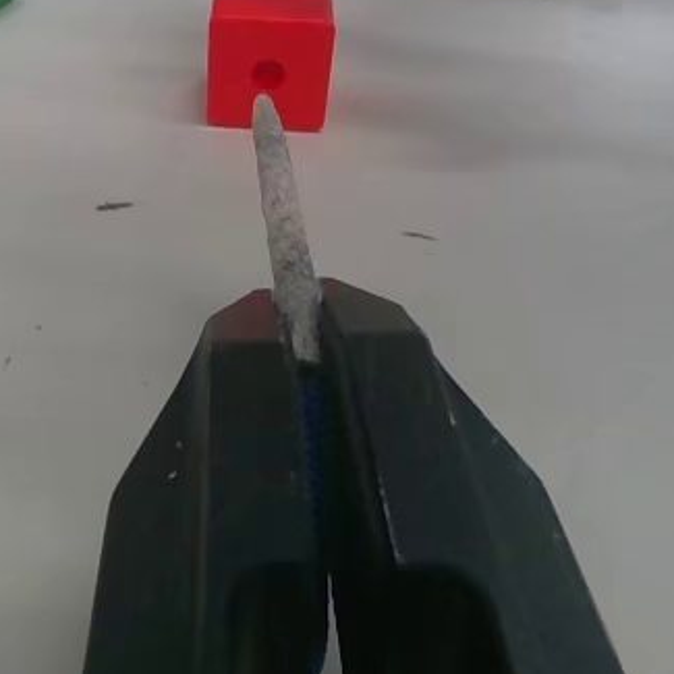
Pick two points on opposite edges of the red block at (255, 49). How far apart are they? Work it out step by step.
Physical span ≈ 2.9 cm
Opposite edges: (209, 47), (335, 54)
Span in the image = √((335 - 209)² + (54 - 47)²) = 126 px
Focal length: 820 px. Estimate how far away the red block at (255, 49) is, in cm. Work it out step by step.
Depth = focal length × physical span / span in the image = 820 × 2.9 / 126 = 18.9 cm
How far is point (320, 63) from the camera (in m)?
0.191
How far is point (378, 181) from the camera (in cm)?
18.3
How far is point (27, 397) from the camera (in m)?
0.130
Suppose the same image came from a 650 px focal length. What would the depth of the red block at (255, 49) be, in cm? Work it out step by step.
Depth = focal length × physical span / span in the image = 650 × 2.9 / 126 = 15.0 cm
